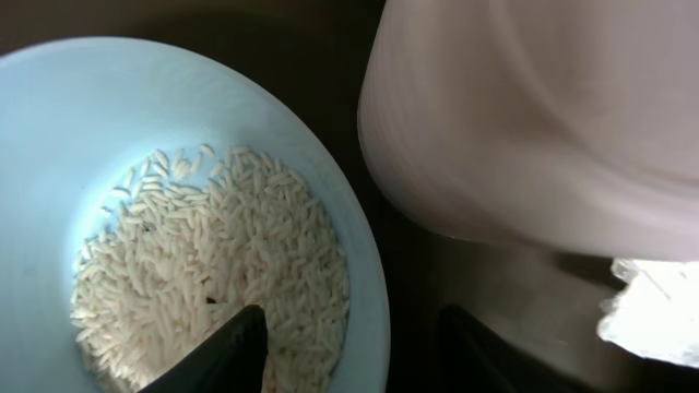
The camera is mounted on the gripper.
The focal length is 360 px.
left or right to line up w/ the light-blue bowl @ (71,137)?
left
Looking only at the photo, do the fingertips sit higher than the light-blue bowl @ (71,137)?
no
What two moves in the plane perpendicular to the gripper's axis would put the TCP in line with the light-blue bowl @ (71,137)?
left by 0.074 metres and up by 0.046 metres
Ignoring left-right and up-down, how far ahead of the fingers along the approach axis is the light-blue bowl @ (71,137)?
0.020 metres
